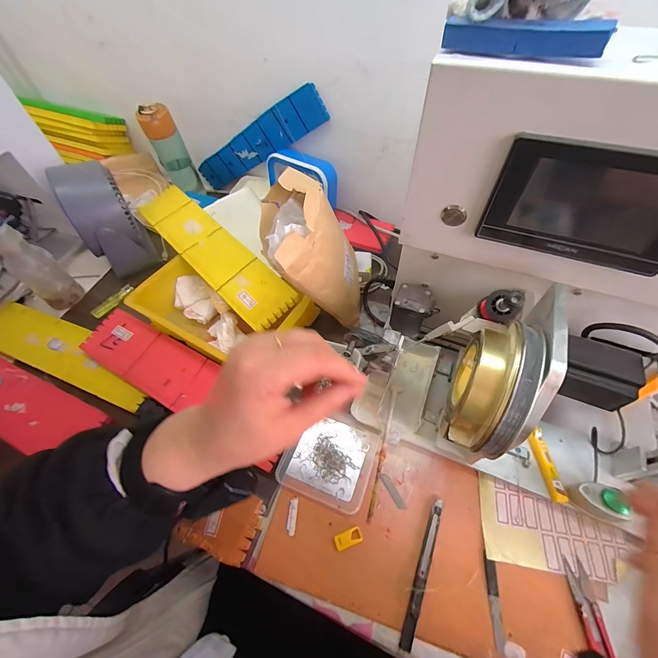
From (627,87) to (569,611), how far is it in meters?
0.43

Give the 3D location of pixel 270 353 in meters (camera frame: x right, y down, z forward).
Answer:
(-0.036, 0.015, 0.191)

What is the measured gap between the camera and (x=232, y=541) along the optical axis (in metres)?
0.33

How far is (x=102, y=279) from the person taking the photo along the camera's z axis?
598 millimetres

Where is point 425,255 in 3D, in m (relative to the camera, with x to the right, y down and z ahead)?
(0.117, -0.090, 0.371)

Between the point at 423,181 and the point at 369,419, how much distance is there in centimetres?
28.1

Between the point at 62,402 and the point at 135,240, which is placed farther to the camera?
the point at 135,240

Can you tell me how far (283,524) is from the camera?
1.128 ft

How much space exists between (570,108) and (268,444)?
11.35 inches

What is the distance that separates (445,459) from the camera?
1.254 feet

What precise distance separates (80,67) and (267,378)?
110.3 cm

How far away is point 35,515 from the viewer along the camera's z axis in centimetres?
21.2

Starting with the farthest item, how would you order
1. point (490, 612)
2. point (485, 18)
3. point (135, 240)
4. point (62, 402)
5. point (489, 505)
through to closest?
1. point (135, 240)
2. point (62, 402)
3. point (489, 505)
4. point (490, 612)
5. point (485, 18)

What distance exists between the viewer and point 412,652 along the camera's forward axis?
0.29 meters

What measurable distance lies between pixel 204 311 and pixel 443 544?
1.482 ft

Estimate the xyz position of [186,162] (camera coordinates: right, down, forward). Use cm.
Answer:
(-30.3, -35.3, 65.0)

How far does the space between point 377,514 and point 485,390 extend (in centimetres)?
21.0

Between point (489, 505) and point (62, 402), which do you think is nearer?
point (489, 505)

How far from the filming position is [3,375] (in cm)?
45.9

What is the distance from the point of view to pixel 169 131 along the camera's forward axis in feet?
1.94

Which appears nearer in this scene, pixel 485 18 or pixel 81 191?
pixel 485 18

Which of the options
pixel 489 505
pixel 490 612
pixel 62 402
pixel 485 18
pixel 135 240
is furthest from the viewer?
pixel 135 240

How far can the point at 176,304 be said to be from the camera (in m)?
0.51
